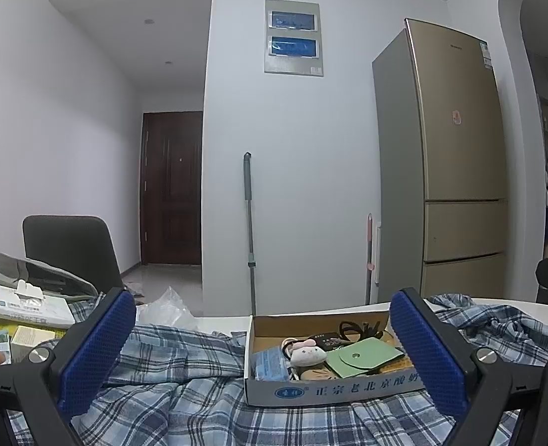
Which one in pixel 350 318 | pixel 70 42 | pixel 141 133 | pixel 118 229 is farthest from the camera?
pixel 141 133

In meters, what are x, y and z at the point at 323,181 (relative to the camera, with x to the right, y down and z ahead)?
(0.253, -0.209, 1.553)

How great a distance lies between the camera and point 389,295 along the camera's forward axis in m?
1.466

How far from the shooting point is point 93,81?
232.9 cm

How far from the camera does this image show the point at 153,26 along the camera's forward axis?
2074 mm

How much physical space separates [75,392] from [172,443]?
22.8 centimetres

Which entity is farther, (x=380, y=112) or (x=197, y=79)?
(x=197, y=79)

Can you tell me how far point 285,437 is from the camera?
245mm

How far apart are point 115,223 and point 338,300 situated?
106.23 inches

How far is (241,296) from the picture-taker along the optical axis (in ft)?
5.047

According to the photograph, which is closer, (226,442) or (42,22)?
(226,442)

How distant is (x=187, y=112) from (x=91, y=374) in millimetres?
4345

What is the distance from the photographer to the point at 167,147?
3964 millimetres

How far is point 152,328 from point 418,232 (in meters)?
1.120

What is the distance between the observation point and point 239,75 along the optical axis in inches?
58.02

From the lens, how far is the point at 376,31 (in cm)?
152.8

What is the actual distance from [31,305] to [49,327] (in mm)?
45

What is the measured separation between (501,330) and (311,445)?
0.352 m

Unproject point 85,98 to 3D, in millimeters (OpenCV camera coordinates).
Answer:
(-1722, -1111, 2246)

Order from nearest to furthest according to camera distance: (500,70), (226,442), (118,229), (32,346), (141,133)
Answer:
(226,442), (32,346), (500,70), (118,229), (141,133)

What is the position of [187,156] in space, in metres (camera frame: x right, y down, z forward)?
(-1.184, -0.891, 3.988)

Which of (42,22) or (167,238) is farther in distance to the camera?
(167,238)

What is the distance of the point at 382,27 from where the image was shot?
1.530 meters
